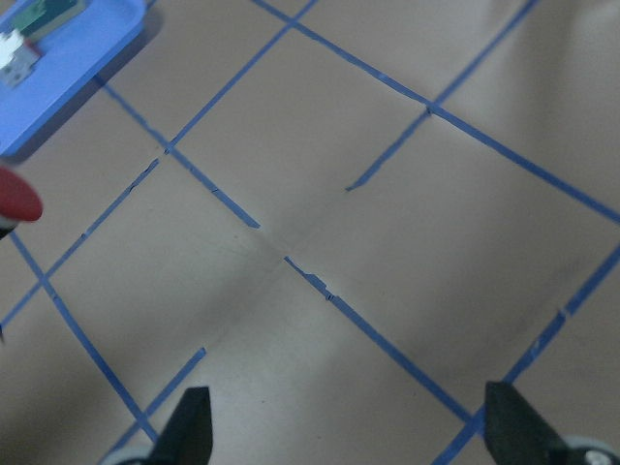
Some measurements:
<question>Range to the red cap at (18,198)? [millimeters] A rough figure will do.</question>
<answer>241mm</answer>
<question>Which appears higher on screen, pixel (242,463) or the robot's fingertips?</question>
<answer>the robot's fingertips</answer>
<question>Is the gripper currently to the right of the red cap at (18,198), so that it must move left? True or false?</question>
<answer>true</answer>
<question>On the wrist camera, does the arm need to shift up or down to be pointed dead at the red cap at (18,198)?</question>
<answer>up</answer>
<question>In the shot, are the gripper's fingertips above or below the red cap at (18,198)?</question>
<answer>below</answer>
